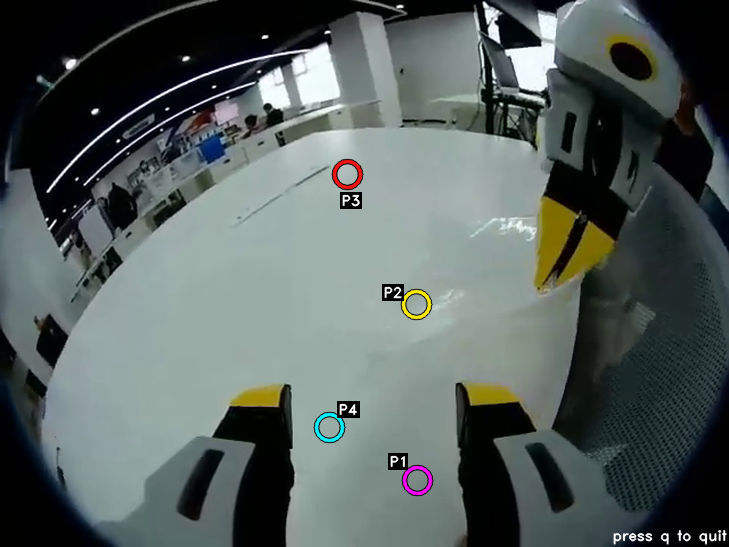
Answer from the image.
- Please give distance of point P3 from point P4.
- 50.3cm
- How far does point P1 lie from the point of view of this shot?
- 12.0cm
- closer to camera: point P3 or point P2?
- point P2
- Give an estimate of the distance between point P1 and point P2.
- 16.0cm
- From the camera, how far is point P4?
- 16.0cm
